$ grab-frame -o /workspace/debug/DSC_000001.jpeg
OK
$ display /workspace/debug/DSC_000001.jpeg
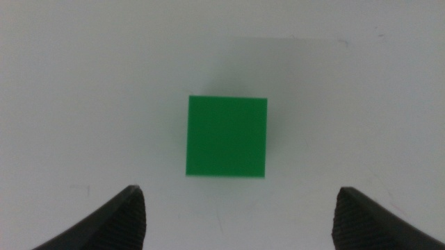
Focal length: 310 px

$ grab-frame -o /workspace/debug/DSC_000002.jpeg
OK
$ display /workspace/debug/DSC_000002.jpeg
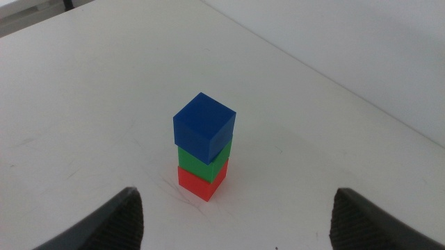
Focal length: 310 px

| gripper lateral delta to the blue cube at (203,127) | left by 2.8 centimeters |
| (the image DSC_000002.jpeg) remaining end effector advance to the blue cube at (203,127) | 21.7 centimeters |
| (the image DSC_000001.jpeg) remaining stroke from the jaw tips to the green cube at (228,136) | 7.8 centimeters |
